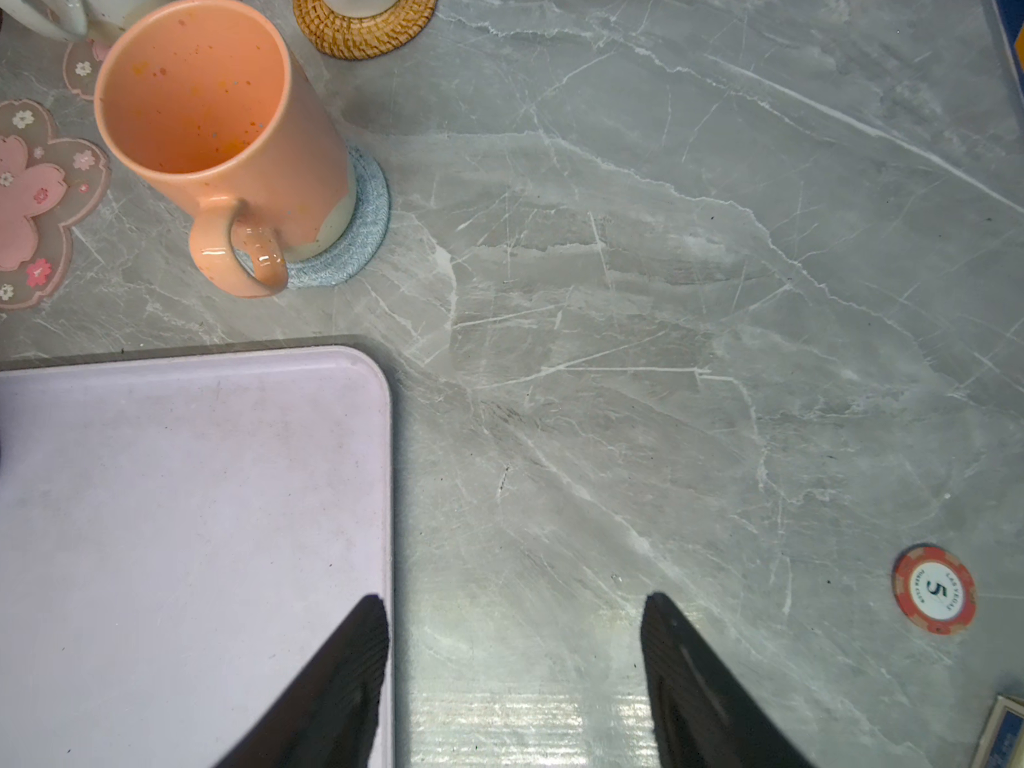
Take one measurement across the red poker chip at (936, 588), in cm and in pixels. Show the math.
Physical size ≈ 3.9 cm
Edges: (907, 615), (963, 564)
Size in pixels = sqrt((963 - 907)^2 + (615 - 564)^2) = 76 px
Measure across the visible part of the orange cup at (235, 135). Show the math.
Physical size ≈ 8.0 cm
Edges: (160, 192), (308, 82)
Size in pixels = sqrt((308 - 160)^2 + (192 - 82)^2) = 184 px
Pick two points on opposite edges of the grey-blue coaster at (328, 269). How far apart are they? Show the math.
Physical size ≈ 8.4 cm
Edges: (318, 285), (379, 166)
Size in pixels = sqrt((379 - 318)^2 + (285 - 166)^2) = 134 px
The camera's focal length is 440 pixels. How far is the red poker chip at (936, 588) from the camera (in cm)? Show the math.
Distance from the camera = focal length * physical size / size in pixels = 440 * 3.9 / 76 = 22.6 cm
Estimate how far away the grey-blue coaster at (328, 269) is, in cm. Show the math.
Distance from the camera = focal length * physical size / size in pixels = 440 * 8.4 / 134 = 27.6 cm
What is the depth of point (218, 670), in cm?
23.5
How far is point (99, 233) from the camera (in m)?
0.30
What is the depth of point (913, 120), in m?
0.28
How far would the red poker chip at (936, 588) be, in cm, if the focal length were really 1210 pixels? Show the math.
Distance from the camera = focal length * physical size / size in pixels = 1210 * 3.9 / 76 = 62.1 cm
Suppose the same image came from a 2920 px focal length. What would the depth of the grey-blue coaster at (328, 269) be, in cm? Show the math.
Distance from the camera = focal length * physical size / size in pixels = 2920 * 8.4 / 134 = 183.0 cm
